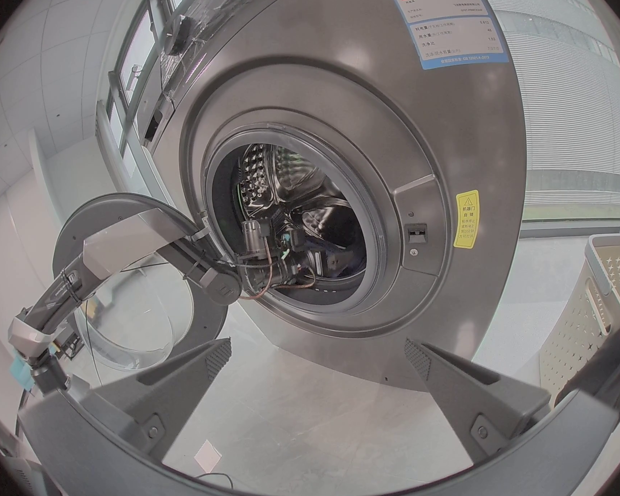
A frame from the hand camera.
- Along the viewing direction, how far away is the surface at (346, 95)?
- 0.125 m, roughly.
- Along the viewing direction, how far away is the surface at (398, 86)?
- 0.100 m, roughly.
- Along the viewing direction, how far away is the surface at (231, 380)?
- 0.575 m, roughly.
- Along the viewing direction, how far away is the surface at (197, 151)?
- 0.255 m, roughly.
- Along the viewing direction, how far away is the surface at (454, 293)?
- 0.173 m, roughly.
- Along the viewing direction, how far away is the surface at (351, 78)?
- 0.113 m, roughly.
